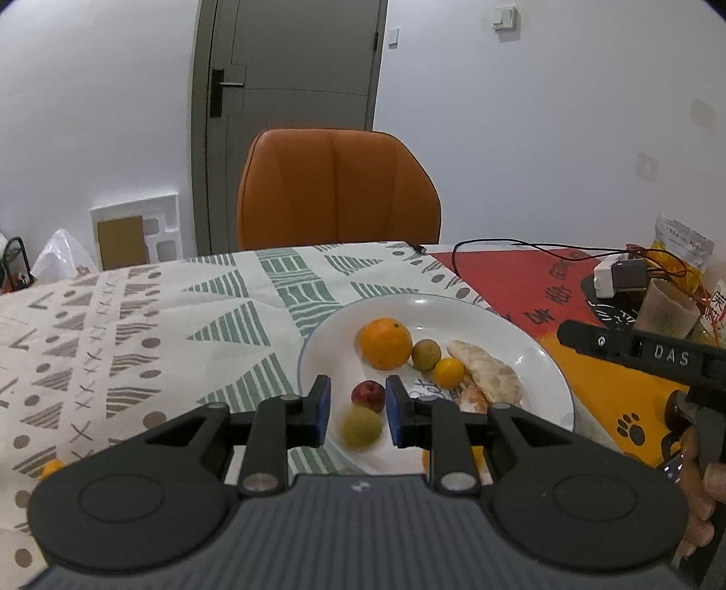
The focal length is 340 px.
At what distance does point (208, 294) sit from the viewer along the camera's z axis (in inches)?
13.36

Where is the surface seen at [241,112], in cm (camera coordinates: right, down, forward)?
(-54.0, -86.4, 128.4)

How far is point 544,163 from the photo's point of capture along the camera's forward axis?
2.502ft

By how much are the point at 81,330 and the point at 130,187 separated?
53.41 inches

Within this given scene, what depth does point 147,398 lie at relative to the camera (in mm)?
211

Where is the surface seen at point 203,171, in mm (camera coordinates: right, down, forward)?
(-722, -605, 1354)

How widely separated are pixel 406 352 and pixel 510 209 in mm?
840

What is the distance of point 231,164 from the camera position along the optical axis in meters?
1.39

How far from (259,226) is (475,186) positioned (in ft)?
2.52

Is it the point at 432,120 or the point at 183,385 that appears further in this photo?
the point at 432,120

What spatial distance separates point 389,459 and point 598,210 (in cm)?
78.2

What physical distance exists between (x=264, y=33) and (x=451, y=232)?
122.6cm

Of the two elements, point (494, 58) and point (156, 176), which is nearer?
point (494, 58)

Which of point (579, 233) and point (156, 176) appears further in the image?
point (156, 176)

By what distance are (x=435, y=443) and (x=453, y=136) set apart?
4.027 feet

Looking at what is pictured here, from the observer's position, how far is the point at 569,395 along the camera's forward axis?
216 millimetres

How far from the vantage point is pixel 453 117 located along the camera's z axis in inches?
41.37

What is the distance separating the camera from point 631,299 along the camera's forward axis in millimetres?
458

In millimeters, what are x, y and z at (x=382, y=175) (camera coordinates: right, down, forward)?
(50, -297, 745)

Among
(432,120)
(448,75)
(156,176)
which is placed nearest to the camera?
(448,75)

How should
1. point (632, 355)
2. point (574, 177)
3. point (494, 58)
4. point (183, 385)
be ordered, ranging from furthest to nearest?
point (494, 58) > point (574, 177) > point (183, 385) > point (632, 355)

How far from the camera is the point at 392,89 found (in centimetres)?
135.0

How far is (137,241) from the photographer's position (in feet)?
4.31
